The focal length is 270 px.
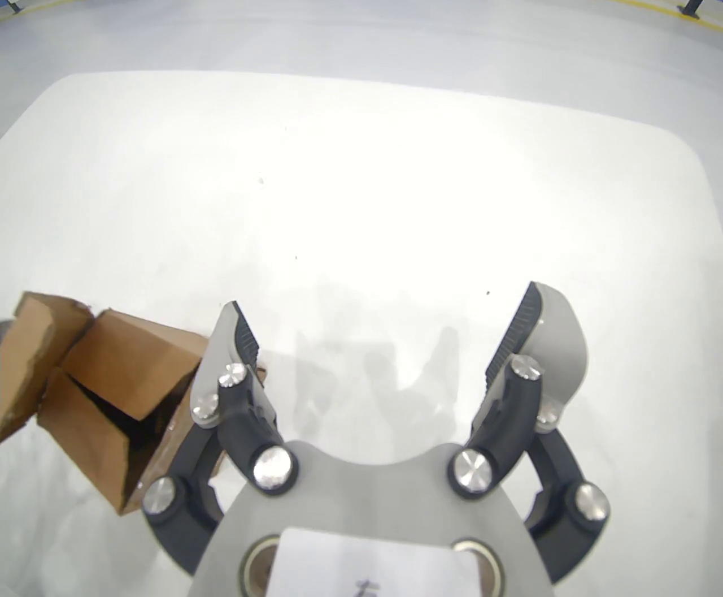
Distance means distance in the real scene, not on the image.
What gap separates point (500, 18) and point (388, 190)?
2126 millimetres

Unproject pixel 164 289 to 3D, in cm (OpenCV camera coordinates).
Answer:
(-19.2, 0.1, 24.5)

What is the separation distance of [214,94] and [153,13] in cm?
309.5

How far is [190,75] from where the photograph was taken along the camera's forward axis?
0.374 meters

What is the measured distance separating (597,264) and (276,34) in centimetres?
228.1

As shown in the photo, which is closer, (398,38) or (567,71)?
(567,71)

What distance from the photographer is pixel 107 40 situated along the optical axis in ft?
6.214

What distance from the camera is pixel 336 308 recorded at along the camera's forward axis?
229 millimetres

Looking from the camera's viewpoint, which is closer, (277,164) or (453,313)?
(453,313)

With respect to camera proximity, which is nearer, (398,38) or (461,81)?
(461,81)

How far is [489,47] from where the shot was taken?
56.19 inches

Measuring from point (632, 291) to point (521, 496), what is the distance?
187mm

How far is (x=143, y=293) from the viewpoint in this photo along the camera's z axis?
24.5 centimetres

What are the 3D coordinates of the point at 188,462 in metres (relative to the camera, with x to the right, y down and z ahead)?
(-0.049, 0.047, 0.070)

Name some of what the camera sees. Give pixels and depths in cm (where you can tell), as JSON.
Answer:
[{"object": "bare table", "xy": [395, 169], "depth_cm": 28.3}, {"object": "carton", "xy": [113, 390]}]

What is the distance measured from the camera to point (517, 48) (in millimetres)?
1411

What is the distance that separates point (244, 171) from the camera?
294 mm

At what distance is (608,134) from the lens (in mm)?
288
